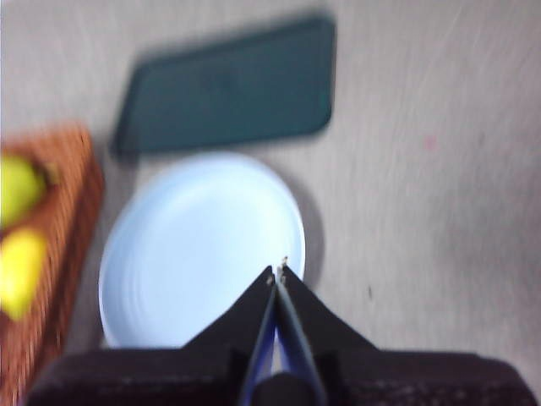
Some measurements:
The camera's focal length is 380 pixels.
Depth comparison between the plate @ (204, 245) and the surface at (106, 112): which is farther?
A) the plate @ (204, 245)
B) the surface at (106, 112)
B) the surface at (106, 112)

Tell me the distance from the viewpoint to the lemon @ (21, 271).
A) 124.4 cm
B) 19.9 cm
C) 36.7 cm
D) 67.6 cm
C) 36.7 cm

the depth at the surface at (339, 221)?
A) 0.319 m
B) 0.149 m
A) 0.319 m

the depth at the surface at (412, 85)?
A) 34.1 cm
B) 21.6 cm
A) 34.1 cm

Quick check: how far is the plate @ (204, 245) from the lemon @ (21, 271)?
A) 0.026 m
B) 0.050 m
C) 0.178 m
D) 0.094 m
C) 0.178 m

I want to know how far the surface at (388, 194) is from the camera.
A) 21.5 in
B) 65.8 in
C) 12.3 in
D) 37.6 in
C) 12.3 in

